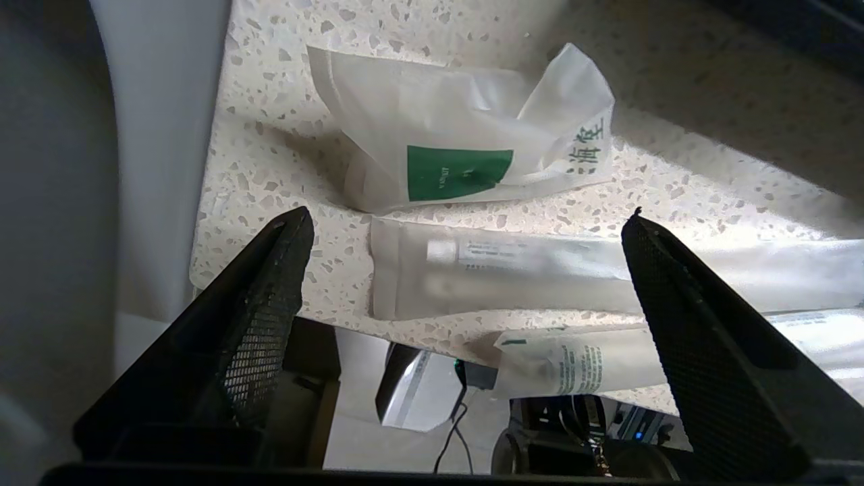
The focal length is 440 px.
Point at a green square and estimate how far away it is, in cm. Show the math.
Pixel: (451, 173)
Edge pixels: (407, 172), (503, 177)
Span in the image = √((503 − 407)² + (177 − 172)²) = 96 px
Physical span ≈ 2.8 cm
Distance from the camera = focal length × physical span / span in the image = 440 × 2.8 / 96 = 12.8 cm
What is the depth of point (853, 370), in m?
0.201
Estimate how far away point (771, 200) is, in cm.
16.2
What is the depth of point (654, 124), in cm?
14.9
